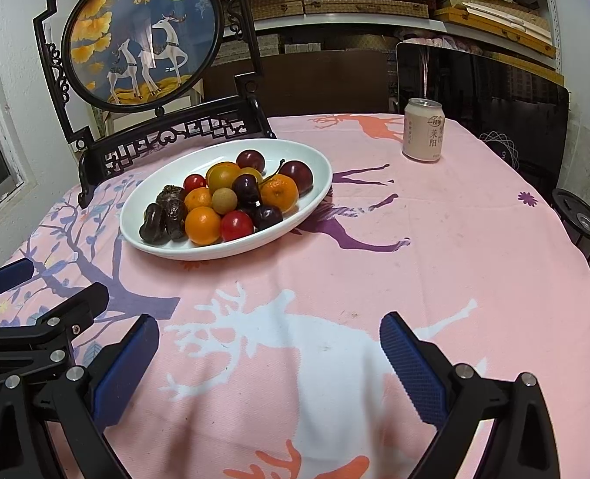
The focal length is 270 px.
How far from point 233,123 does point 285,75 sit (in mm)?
708

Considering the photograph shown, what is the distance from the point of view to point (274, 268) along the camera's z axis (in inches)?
9.00

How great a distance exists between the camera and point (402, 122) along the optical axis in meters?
0.508

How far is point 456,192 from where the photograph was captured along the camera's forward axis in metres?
0.294

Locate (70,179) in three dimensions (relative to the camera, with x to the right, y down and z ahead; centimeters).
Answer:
(-117.0, -31.9, 101.1)

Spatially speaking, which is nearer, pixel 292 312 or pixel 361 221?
pixel 292 312

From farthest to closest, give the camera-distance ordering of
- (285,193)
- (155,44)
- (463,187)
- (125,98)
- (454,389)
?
(125,98) > (155,44) > (463,187) > (285,193) > (454,389)

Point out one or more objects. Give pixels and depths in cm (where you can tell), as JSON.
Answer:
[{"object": "white oval plate", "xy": [310, 159]}, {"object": "pale drink can", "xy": [423, 129], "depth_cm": 33.3}]

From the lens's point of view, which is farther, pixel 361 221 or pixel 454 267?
pixel 361 221

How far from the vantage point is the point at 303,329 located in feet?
0.594

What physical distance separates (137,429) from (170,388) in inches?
1.62

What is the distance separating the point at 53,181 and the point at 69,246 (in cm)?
110.1

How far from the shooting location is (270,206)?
0.242 metres

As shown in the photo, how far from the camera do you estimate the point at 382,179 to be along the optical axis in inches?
12.77

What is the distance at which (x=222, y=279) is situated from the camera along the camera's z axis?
22.4cm

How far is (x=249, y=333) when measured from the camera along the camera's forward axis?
18.4 centimetres

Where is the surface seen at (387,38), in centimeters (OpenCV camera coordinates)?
(42.9, -87.7, 88.4)

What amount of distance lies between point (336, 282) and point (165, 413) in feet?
0.536
